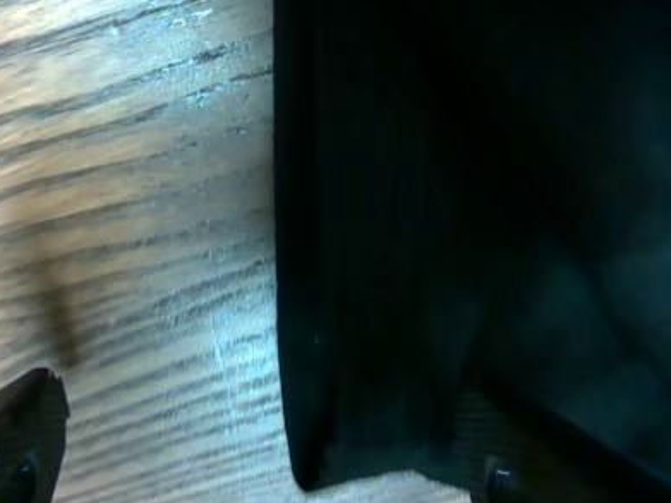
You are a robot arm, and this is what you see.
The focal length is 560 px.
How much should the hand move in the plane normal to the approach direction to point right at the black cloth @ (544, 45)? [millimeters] Right: 40 mm, then up: 58 mm.
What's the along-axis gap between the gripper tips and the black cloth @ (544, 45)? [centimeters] Approximately 0.7 cm.
